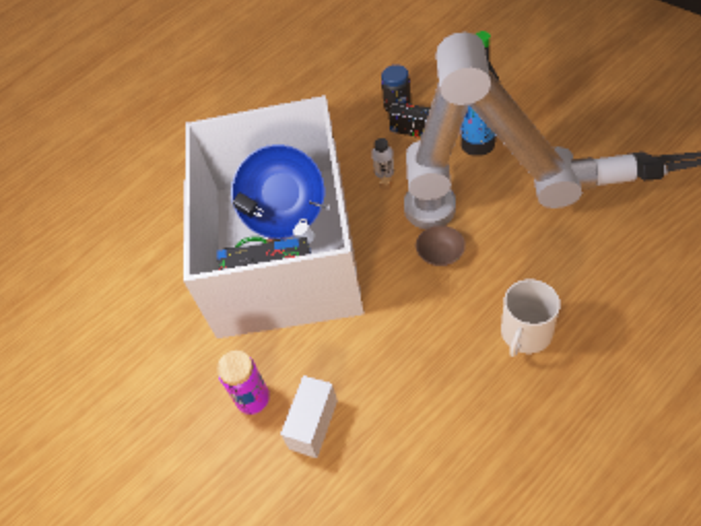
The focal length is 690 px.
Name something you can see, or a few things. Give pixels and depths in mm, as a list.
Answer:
- mug (528, 308): 1340 mm
- bowl (279, 190): 1418 mm
- block (310, 417): 1199 mm

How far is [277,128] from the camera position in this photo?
1471 millimetres

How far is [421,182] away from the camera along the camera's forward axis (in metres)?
1.361

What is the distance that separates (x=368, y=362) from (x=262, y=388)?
0.207 metres

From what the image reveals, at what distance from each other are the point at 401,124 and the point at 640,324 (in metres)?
0.664

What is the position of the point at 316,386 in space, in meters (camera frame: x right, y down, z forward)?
(-0.061, 0.215, 1.229)

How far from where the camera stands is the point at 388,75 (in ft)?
5.257

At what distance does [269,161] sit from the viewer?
140.4cm

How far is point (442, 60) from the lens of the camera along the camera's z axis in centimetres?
116.7

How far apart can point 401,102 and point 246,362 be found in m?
0.766

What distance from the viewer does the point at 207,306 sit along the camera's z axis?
128.6 centimetres

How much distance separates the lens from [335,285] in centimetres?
128.4

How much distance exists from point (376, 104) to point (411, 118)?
157 millimetres

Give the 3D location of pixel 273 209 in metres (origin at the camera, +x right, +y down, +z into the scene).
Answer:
(-0.161, -0.112, 1.421)

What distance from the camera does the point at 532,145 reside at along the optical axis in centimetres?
129.4
